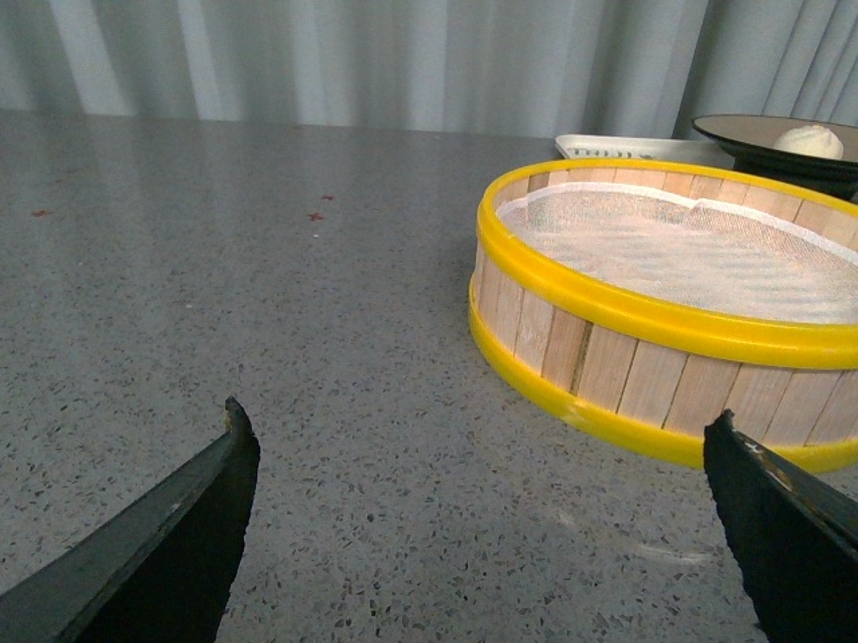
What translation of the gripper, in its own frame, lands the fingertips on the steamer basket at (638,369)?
7.1 centimeters to the right, 4.5 centimeters down, 9.0 centimeters forward

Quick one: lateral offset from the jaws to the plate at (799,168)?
28.0 centimeters to the right

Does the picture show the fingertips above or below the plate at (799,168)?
below

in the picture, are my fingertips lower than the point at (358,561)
no

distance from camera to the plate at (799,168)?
41.1 centimeters

